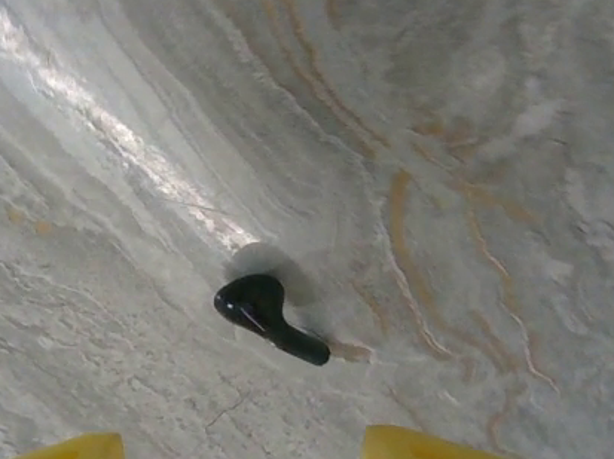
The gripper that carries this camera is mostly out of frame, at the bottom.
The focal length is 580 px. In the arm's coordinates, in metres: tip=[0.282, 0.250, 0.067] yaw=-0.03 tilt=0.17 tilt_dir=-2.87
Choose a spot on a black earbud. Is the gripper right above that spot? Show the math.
Black earbud: at (250, 302)
Spot straight below the gripper: (274, 289)
Offset right in the picture ≈ -0.005 m
Offset up in the picture ≈ -0.002 m
Picture right, in the arm's axes = (cos(yaw), sin(yaw)) = (cos(-0.03), sin(-0.03)) = (1.000, -0.030)
Picture up, in the arm's axes = (-sin(yaw), cos(yaw)) = (0.030, 1.000)
Move = offset right · picture right + offset up · picture up = -0.005 · (1.000, -0.030) + (-0.002) · (0.030, 1.000) = (-0.005, -0.002) m
Goal = tip + move = (0.282, 0.250) + (-0.005, -0.002) = (0.277, 0.248) m
Length of the move = √((-0.005)² + (-0.002)²) = 0.005 m
Lined up (within 0.02 m)? 0.005 < 0.02, so yes
